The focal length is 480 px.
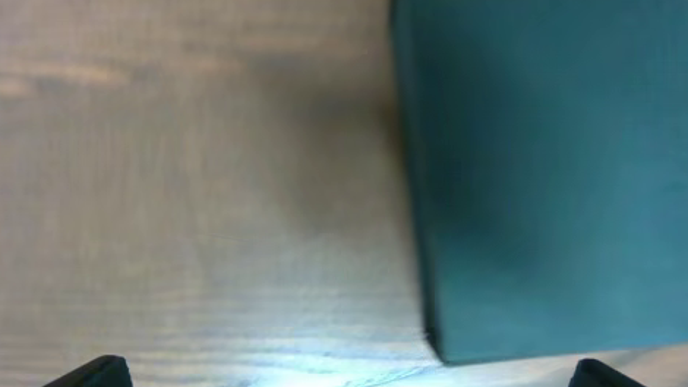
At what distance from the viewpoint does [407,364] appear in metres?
0.260

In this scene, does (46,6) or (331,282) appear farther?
(46,6)

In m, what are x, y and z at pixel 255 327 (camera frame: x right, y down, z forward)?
(-0.050, 0.076, 0.266)

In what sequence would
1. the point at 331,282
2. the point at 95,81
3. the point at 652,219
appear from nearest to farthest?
the point at 652,219 < the point at 331,282 < the point at 95,81

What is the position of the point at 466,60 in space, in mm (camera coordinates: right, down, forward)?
(50, -54, 195)

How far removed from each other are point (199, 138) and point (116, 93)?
0.197 ft

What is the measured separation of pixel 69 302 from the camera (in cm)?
27.3

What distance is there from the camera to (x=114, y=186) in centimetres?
28.2

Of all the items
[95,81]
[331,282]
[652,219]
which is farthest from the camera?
[95,81]

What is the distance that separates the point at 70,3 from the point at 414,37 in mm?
230

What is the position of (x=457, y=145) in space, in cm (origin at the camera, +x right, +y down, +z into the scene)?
(4.5, -1.9, 19.1)

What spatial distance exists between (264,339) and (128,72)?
0.180 m

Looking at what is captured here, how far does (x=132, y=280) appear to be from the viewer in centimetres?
27.3

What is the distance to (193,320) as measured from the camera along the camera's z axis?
0.881 ft

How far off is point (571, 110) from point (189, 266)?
0.694ft

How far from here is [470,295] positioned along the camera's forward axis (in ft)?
0.600

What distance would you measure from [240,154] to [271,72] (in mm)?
52

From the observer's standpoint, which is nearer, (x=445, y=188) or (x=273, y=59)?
(x=445, y=188)

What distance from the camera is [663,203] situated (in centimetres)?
18.4

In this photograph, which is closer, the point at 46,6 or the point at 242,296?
the point at 242,296

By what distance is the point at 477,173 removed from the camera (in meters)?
0.189

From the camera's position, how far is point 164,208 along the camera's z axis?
0.913 feet

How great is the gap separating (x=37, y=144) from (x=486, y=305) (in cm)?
27.3
